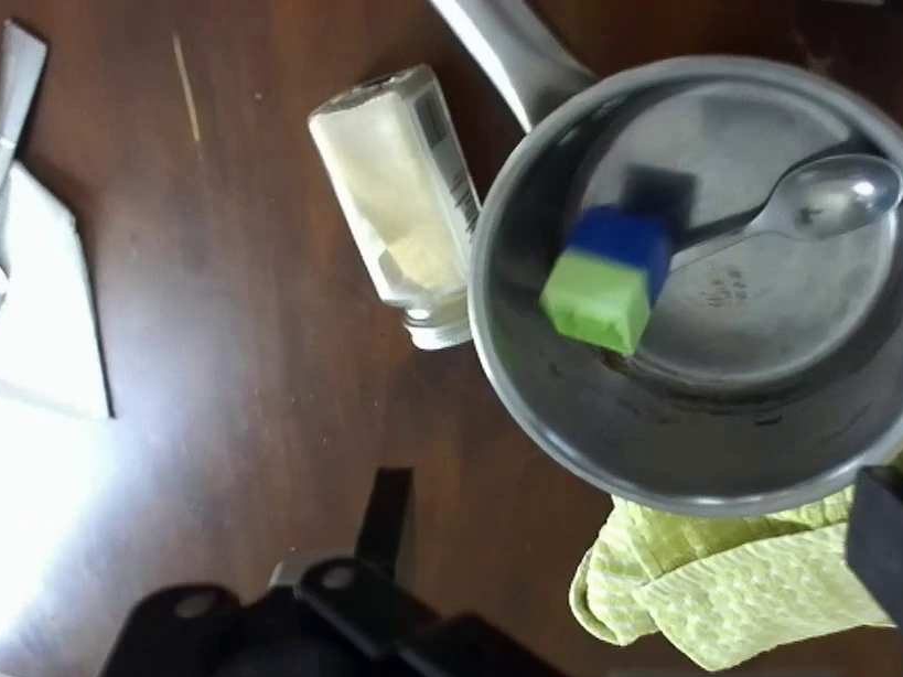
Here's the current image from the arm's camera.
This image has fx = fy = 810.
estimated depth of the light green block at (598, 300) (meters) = 0.285
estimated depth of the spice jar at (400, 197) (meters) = 0.315
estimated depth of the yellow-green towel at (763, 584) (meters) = 0.373
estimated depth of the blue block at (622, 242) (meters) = 0.290
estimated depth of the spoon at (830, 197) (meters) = 0.258
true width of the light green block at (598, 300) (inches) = 1.5
